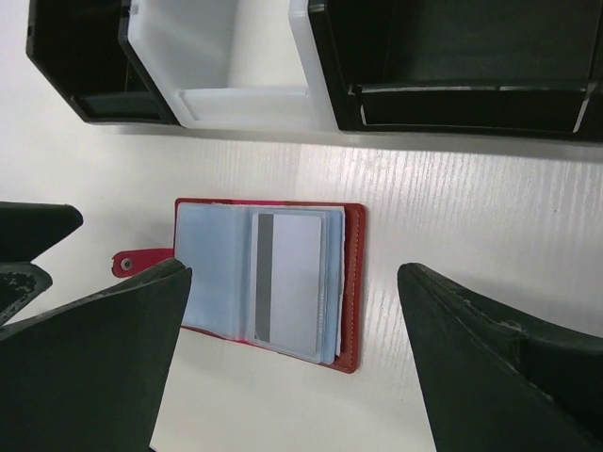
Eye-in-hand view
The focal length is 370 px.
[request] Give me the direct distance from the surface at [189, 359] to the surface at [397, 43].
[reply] 272 mm.
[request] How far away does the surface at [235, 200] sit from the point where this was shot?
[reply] 265 mm.
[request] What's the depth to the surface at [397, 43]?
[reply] 205 mm.
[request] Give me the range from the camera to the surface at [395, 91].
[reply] 166 mm.
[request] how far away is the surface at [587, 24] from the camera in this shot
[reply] 166 mm.
